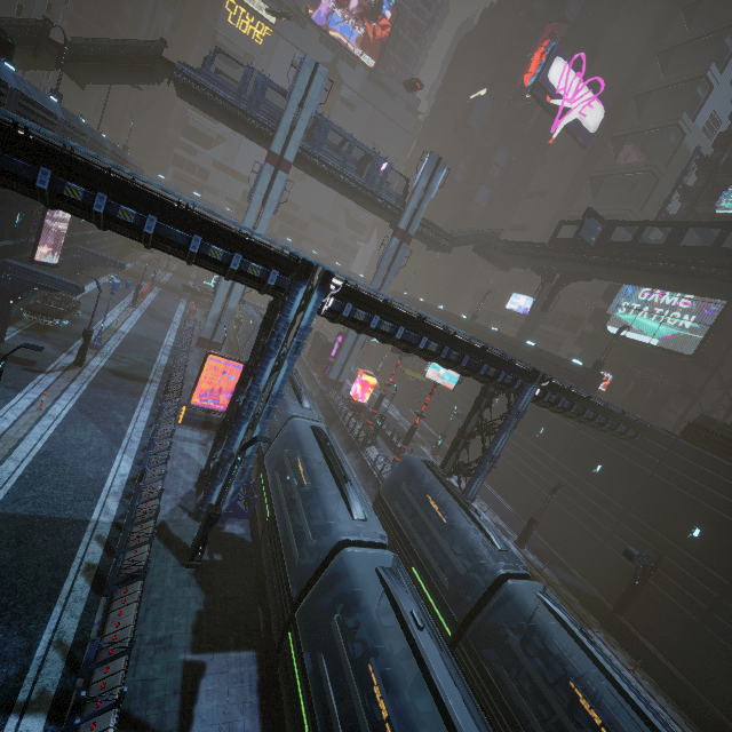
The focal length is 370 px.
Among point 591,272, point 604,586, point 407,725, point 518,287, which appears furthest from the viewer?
point 518,287

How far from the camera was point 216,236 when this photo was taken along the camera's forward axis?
12102 mm

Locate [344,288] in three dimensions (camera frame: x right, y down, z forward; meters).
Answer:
(-0.82, -2.99, 14.20)

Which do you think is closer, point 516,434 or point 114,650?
point 114,650

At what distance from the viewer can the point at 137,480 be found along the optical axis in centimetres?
1567

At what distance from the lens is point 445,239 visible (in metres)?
42.4

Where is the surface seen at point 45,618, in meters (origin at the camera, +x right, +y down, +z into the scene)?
(-8.98, 7.06, 10.25)

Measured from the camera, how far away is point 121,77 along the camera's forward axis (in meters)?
30.3

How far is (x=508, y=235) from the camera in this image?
66.6 m

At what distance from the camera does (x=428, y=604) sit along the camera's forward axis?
15.6 meters

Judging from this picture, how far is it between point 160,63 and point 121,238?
23.3 m

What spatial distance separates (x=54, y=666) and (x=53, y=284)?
20.2 metres

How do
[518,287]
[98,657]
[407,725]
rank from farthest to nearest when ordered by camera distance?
[518,287] → [98,657] → [407,725]

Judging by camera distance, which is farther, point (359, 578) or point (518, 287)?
point (518, 287)

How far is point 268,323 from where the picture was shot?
16.4 metres

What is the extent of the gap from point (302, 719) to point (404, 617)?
3909 millimetres

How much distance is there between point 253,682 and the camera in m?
11.1

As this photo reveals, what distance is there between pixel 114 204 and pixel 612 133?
2702 inches

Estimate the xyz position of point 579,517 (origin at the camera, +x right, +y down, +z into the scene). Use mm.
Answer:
(16382, 11639, 28109)

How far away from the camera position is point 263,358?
14336mm

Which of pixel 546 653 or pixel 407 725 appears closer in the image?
pixel 407 725

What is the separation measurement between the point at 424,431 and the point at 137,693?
35.9m

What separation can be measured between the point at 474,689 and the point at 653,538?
18731 mm
